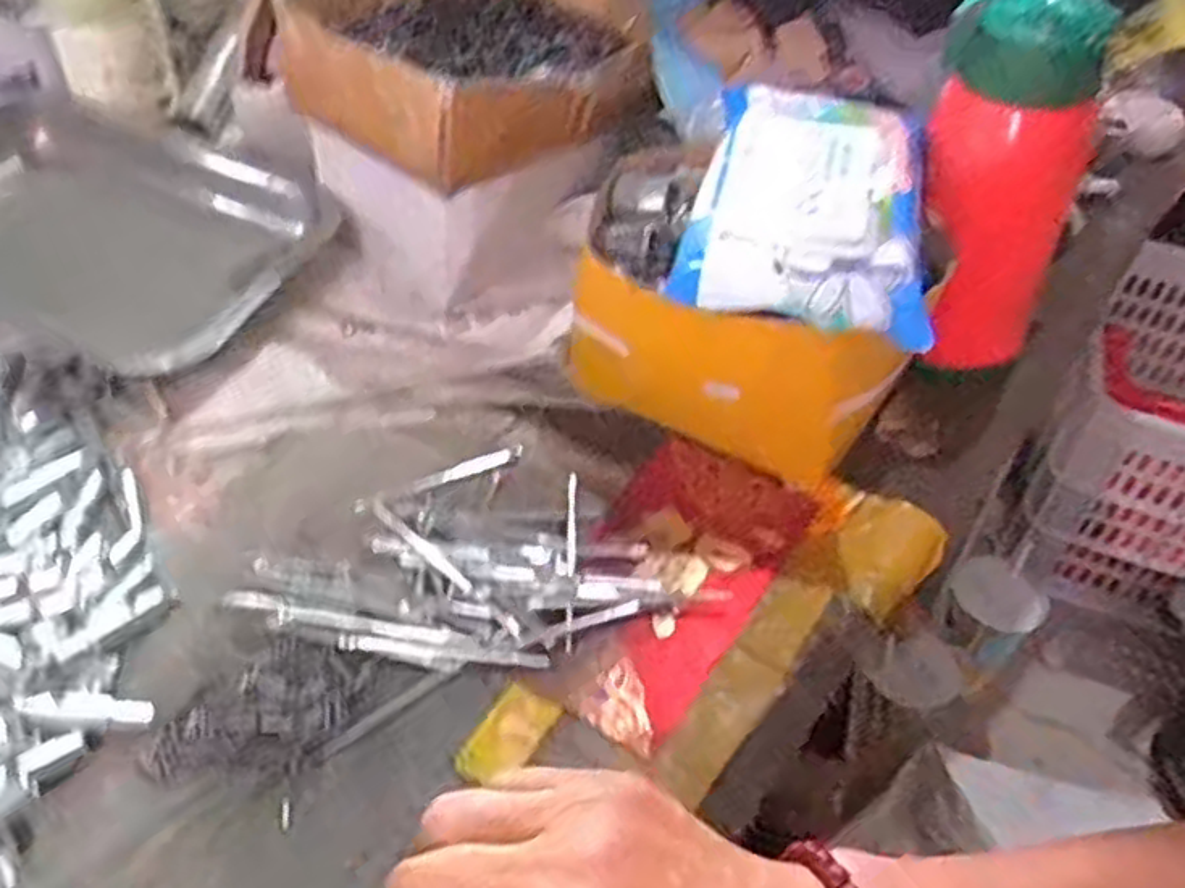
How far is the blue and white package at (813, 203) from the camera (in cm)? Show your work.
Endpoints: (659, 286), (933, 345)
True span ≈ 13.0 cm
Span in pixels = √((933 - 659)² + (345 - 286)²) = 280 px
Focal length ≈ 1000 px
Distance from the camera = focal length × true span / span in pixels = 1000 × 13.0 / 280 = 46.4 cm
